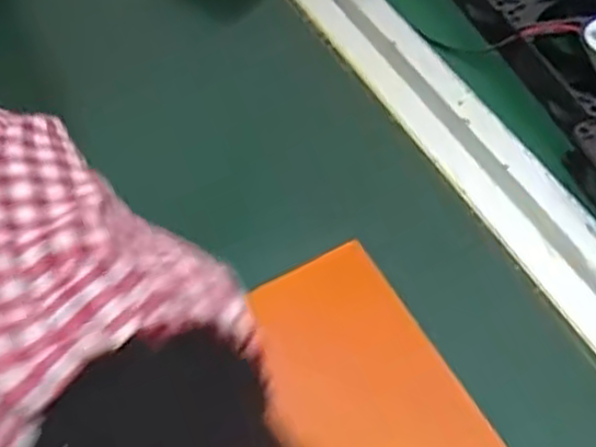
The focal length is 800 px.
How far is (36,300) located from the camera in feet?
0.728

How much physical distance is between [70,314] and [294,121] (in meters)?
0.493

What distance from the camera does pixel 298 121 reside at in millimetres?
692

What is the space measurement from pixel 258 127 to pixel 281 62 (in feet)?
0.243

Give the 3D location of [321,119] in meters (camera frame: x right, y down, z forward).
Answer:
(0.021, -0.091, 0.694)

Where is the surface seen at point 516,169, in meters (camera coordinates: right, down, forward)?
(0.102, -0.025, 0.374)

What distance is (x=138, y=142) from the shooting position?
0.672 metres

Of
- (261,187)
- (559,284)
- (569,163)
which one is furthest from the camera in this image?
(261,187)

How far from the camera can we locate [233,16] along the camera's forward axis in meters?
0.568

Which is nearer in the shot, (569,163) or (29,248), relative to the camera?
(29,248)

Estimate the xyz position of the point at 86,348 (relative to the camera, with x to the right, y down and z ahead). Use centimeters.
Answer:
(-5.3, 3.1, 20.4)

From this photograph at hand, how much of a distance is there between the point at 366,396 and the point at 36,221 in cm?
14.3

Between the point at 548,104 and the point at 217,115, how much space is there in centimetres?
33.3

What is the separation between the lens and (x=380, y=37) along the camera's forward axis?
0.430 meters

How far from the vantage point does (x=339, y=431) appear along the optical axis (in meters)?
0.312

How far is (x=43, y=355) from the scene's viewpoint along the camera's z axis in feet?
0.677

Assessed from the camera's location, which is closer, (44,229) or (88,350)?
(88,350)

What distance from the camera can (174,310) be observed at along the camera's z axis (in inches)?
8.42

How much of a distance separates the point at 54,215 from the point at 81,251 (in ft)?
0.067

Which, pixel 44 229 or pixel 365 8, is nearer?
pixel 44 229

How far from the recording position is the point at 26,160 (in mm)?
256

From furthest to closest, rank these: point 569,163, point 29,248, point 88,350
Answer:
point 569,163
point 29,248
point 88,350

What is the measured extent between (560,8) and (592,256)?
0.138m
